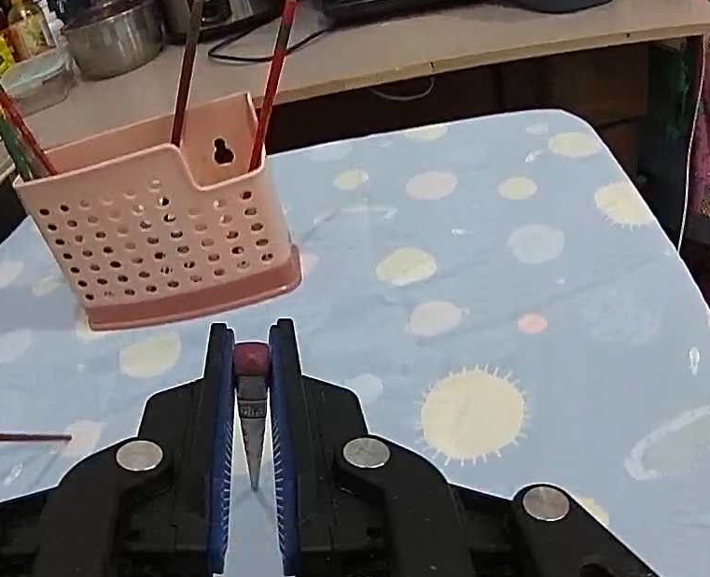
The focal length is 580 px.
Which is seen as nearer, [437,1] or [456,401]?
[456,401]

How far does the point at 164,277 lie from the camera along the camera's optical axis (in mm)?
424

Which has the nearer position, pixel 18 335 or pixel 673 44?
pixel 18 335

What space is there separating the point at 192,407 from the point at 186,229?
1.081ft

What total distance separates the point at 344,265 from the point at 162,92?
1.659ft

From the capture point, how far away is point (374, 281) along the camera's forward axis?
0.438 metres

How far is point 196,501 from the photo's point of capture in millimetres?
72

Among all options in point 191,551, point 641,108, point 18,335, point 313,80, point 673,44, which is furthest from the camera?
point 641,108

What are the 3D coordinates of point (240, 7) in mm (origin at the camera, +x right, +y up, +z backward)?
(-190, 486, -908)

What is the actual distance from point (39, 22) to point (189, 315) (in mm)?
934

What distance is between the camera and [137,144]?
1.360ft

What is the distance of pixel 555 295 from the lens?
0.387 m

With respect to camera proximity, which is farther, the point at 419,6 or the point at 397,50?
the point at 419,6

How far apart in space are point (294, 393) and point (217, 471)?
2.1 cm

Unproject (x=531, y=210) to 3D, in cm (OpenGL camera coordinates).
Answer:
(14.8, 6.0, -46.4)

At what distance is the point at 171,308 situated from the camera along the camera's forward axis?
442 mm

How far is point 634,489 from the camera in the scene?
27.1cm

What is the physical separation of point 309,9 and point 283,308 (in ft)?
2.507

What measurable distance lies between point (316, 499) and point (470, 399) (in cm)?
28.2

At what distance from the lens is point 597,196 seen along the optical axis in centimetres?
45.8

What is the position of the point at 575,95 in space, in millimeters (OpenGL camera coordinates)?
(352, 282, -821)

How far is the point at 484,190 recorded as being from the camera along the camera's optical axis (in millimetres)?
498

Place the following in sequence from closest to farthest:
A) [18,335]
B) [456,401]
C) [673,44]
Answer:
[456,401]
[18,335]
[673,44]
